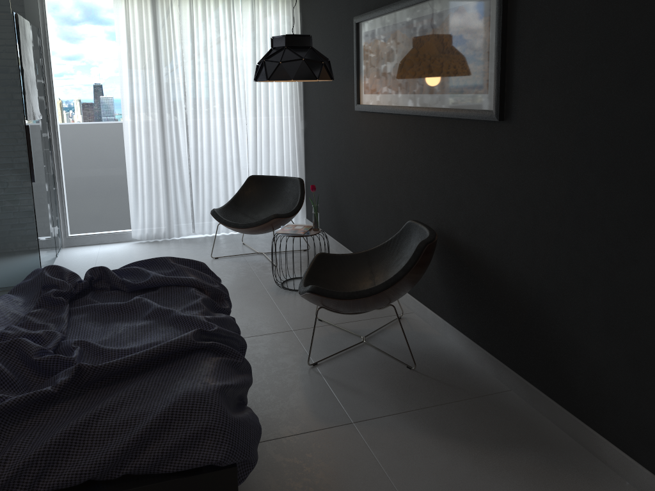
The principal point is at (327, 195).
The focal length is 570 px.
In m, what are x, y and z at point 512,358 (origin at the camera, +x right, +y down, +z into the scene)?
(0.93, 0.82, 2.82)

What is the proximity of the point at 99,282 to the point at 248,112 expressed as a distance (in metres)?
3.38

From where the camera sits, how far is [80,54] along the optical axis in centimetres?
544

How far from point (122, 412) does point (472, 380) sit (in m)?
1.82

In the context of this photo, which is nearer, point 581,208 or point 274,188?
point 581,208

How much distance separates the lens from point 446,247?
3379 millimetres

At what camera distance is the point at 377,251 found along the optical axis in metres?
3.65

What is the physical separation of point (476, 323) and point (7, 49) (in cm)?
379

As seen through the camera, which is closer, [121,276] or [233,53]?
[121,276]

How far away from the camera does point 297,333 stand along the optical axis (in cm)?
354

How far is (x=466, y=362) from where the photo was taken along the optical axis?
3.13 metres

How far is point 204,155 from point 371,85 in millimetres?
2322

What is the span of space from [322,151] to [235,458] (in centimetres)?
402

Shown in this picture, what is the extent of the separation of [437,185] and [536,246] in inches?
36.5

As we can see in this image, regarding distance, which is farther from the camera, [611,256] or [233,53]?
[233,53]

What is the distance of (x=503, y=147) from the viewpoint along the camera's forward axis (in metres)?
2.78

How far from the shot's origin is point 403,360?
10.4ft

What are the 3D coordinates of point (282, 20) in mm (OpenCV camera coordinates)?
(-470, -1816, 5884)

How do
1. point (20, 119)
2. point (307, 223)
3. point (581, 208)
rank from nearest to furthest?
point (581, 208)
point (20, 119)
point (307, 223)

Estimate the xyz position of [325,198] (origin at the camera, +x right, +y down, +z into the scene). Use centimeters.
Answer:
(-2, 3, 557)

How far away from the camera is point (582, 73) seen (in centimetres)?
225

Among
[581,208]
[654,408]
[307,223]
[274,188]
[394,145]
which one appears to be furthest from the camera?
[307,223]

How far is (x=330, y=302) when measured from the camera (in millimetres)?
3012
